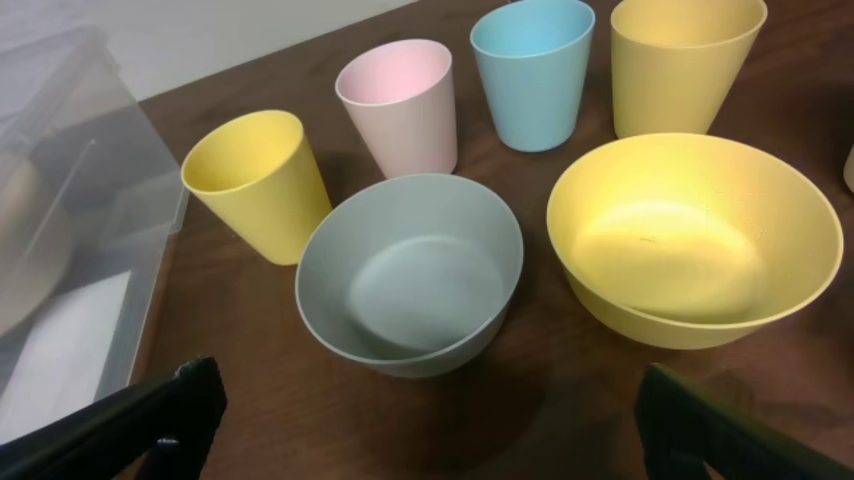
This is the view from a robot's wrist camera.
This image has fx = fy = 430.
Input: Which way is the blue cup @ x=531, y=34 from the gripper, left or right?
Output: Right
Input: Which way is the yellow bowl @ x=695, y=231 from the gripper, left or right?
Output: Right
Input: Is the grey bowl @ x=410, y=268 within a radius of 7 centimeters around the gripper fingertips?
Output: No
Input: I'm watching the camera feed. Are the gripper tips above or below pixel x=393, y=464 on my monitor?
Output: Above
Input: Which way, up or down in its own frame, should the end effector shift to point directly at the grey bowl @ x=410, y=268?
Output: Down
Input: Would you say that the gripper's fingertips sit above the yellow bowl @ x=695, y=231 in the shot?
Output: No
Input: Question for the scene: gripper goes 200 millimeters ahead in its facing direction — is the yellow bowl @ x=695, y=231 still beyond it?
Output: No
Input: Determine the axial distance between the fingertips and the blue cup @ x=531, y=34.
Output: 26.1 centimeters
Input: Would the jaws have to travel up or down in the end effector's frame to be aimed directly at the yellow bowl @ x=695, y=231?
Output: Down
